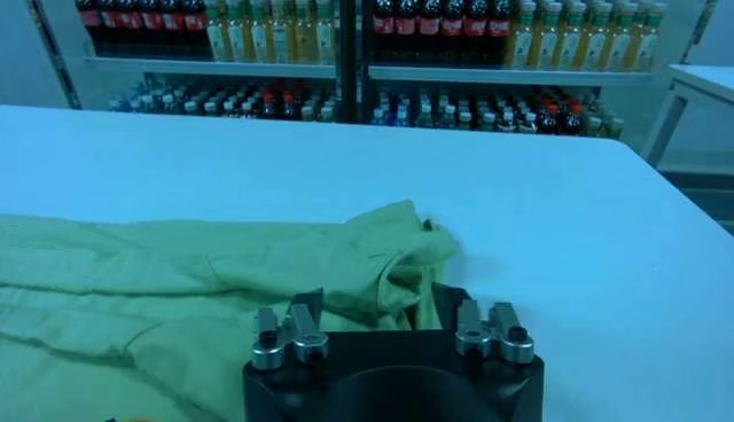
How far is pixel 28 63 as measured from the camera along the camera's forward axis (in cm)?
186.1

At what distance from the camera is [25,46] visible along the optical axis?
5.996ft
